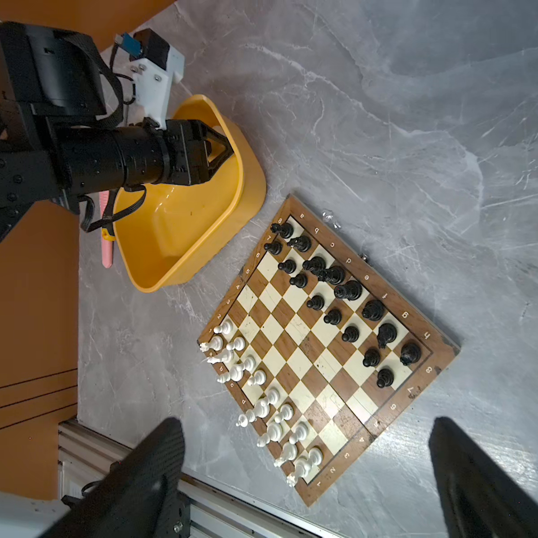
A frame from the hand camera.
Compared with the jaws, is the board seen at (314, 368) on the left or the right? Hmm, right.
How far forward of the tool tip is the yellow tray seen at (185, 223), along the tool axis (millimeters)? 382 mm ahead.
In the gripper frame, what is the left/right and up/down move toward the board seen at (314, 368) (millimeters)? It's 12 mm right and 167 mm down.
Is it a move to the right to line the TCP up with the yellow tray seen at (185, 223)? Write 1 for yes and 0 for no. 0
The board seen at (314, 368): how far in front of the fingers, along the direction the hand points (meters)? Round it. 0.19 m in the pointing direction.
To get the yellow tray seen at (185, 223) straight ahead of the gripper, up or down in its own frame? The gripper should go down.
